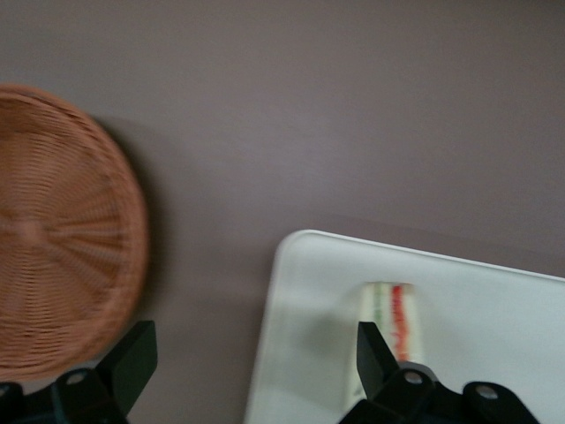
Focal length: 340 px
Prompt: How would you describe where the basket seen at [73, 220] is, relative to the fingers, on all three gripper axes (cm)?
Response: Move 21.9 cm left, 1.3 cm up and 21.7 cm forward.

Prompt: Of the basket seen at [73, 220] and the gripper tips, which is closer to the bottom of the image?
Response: The gripper tips are closer to the bottom edge than the basket seen at [73, 220].

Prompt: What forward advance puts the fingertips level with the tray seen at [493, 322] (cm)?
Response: Looks like 16.3 cm.

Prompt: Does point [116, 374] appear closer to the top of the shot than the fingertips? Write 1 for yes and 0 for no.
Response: 0.

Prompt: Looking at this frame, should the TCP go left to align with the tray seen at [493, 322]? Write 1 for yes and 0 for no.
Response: 0

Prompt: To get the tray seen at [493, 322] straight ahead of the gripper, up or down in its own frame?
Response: In the tool frame, the vertical direction toward the tray seen at [493, 322] is down.

